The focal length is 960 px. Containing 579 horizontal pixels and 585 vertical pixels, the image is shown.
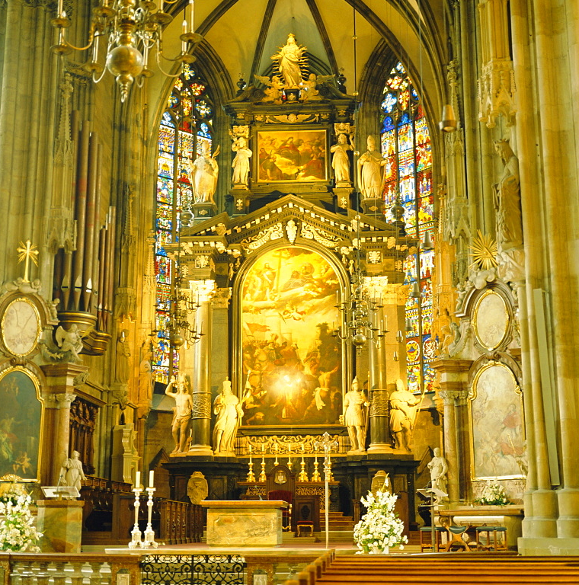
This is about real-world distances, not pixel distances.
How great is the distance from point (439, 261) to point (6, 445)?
40.5 ft

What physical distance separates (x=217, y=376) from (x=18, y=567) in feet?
42.0

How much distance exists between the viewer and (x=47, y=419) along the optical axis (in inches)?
694

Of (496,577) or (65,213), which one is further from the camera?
(65,213)

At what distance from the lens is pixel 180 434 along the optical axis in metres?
24.3

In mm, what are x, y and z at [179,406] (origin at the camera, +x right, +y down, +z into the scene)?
(-2792, 2887, 24372)

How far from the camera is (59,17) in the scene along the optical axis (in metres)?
9.58

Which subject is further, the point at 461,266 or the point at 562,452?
the point at 461,266

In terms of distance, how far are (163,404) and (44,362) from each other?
27.4 feet

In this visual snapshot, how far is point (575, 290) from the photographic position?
10.5m

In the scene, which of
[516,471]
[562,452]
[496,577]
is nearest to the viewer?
[496,577]

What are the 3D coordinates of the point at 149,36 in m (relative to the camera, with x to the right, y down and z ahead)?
(-1.47, -2.69, 10.02)

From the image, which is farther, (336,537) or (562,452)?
(336,537)

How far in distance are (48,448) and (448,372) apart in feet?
24.4

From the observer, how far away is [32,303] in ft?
58.3

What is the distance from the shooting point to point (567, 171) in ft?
35.3

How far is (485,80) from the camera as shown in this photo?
12726mm

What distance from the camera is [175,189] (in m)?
28.5

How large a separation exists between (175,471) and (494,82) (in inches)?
576

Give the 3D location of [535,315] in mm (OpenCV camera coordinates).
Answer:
(2776, 261, 10799)

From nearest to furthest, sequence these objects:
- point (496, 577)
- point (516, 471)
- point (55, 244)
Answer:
point (496, 577) < point (516, 471) < point (55, 244)

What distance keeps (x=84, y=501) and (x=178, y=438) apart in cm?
580

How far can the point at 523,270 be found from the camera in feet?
38.9
